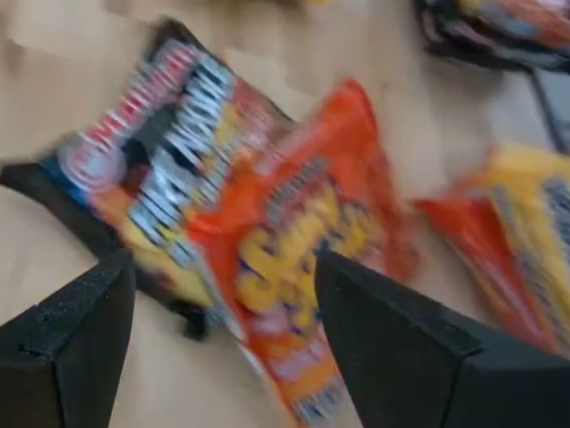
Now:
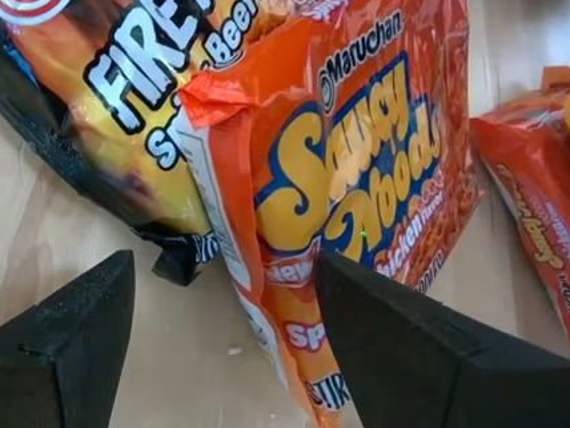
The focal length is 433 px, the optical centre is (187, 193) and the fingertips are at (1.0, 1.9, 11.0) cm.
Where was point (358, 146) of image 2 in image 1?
[300, 243]
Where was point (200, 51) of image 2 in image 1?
[196, 192]
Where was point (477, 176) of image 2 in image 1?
[429, 243]
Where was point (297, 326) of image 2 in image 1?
[277, 360]
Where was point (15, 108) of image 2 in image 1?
[87, 236]
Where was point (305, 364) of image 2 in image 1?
[286, 389]
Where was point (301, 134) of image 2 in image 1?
[258, 242]
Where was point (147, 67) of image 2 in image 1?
[164, 206]
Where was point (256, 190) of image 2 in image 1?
[231, 277]
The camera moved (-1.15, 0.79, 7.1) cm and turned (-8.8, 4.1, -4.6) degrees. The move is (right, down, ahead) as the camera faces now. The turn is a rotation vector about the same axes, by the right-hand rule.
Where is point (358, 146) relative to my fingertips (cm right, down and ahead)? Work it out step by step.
Match in image 1: (300, 243)
Lens distortion: small
With the camera's turn undone = (300, 243) rotated by (8.8, -4.1, 4.6) degrees = (265, 184)
Shift in x = 265 − 358 = -93 px
Pixels from centre = 265 − 187 = 78 px
Depth = (focal length × move right − pixels from centre × move ahead) / shift = (433 × (-1.15) − 78 × 7.1) / (-93) = (-497.95 − 553.8) / (-93) = -1051.75 / (-93) = 11.3 cm
Right of the camera = (x − centre x) × depth / focal length = (358 − 187) × 11.3 / 433 = 4.5 cm
Down from the camera = (y − centre y) × depth / focal length = (146 − 193) × 11.3 / 433 = -1.2 cm
Offset = (right, down, depth) − fingertips = (4.5, -1.2, 11.3) − (1.0, 1.9, 11.0) = (3.5, -3.1, 0.3) cm
Between the fingers? no
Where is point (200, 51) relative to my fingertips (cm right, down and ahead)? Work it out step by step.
Match in image 1: (196, 192)
Lens distortion: small
With the camera's turn undone = (196, 192) rotated by (8.8, -4.1, 4.6) degrees = (168, 124)
Shift in y = 124 − 51 = 73 px
Pixels from centre = 124 − 193 = -69 px
Depth = (focal length × move down − pixels from centre × move ahead) / shift = (433 × 0.79 − (-69) × 7.1) / 73 = (342.07 − (-489.9)) / 73 = 831.97 / 73 = 11.4 cm
Right of the camera = (x − centre x) × depth / focal length = (200 − 187) × 11.4 / 433 = 0.3 cm
Down from the camera = (y − centre y) × depth / focal length = (51 − 193) × 11.4 / 433 = -3.7 cm
Offset = (right, down, depth) − fingertips = (0.3, -3.7, 11.4) − (1.0, 1.9, 11.0) = (-0.7, -5.6, 0.4) cm
Between the fingers? no
